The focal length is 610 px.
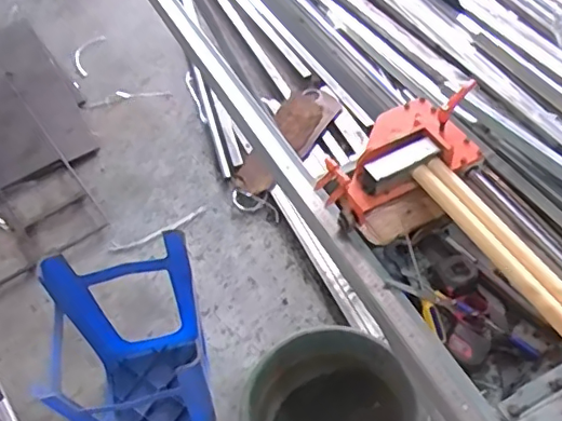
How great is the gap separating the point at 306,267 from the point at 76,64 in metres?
1.478

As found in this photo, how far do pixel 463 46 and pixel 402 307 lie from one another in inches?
62.32

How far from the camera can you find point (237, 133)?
2.169 m

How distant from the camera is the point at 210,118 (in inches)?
89.57

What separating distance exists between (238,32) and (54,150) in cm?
82.8

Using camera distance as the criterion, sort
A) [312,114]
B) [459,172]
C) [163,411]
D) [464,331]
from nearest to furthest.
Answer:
[464,331], [459,172], [163,411], [312,114]

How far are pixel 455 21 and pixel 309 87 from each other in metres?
0.625

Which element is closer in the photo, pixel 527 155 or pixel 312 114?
pixel 527 155

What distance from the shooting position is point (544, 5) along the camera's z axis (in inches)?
93.91

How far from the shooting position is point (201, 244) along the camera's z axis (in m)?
1.899

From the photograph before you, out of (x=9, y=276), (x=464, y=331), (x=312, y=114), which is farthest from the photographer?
(x=312, y=114)

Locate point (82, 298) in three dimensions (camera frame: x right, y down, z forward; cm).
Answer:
(-47.1, 20.9, 145.2)

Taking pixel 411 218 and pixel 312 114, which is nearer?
pixel 411 218

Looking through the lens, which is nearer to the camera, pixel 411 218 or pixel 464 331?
pixel 464 331

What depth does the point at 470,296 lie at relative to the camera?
0.988 m

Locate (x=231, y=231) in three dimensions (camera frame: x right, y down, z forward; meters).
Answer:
(-0.154, 0.066, 1.919)

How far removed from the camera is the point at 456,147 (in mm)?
1080

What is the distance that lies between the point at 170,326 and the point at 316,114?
917mm

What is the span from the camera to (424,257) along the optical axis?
1039 millimetres

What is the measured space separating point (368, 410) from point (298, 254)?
1.699 ft

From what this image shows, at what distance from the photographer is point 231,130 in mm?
2181

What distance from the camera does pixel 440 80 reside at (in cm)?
215.6

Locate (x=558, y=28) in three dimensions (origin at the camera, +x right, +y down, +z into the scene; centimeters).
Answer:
(102.9, -67.6, 228.1)
